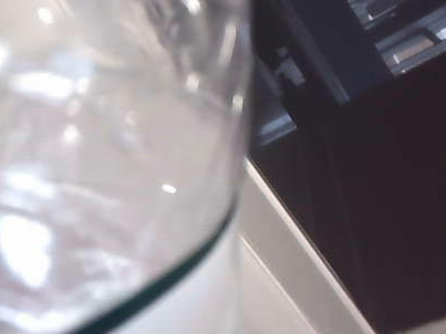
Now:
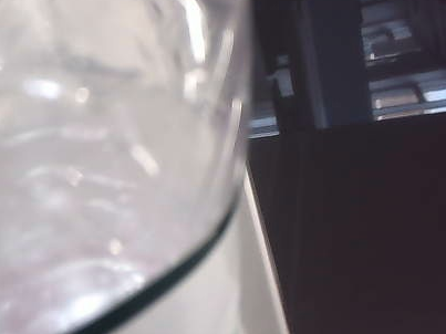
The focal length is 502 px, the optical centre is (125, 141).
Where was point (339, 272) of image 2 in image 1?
[396, 250]
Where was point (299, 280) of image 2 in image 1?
[359, 271]
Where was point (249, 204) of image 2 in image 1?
[277, 212]
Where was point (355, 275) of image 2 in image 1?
[414, 247]
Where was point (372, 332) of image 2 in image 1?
out of view
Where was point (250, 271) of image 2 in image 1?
[306, 279]
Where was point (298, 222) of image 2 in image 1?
[334, 214]
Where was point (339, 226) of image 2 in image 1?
[376, 203]
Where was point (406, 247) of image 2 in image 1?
out of view
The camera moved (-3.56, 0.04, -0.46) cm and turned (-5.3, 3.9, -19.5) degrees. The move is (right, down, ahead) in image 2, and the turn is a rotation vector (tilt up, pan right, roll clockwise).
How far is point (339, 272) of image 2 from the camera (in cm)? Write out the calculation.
Match in image 1: (396, 250)
Lens distortion: small
Without the rotation = (396, 250) rotated by (5.3, -3.9, 19.5) degrees = (308, 274)
Parallax in x = 308 - 339 = -31 px
Pixels from centre = 308 - 125 = 183 px
Depth = (focal length * move right - pixels from centre * move ahead) / parallax = (502 * (-3.56) - 183 * (-0.46)) / (-31) = (-1787.12 - (-84.18)) / (-31) = -1702.94 / (-31) = 54.9 cm
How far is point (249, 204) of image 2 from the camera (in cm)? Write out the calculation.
Match in image 1: (277, 212)
Lens distortion: small
Without the rotation = (277, 212) rotated by (5.3, -3.9, 19.5) degrees = (216, 205)
Parallax in x = 216 - 249 = -33 px
Pixels from centre = 216 - 125 = 91 px
Depth = (focal length * move right - pixels from centre * move ahead) / parallax = (502 * (-3.56) - 91 * (-0.46)) / (-33) = (-1787.12 - (-41.86)) / (-33) = -1745.26 / (-33) = 52.9 cm
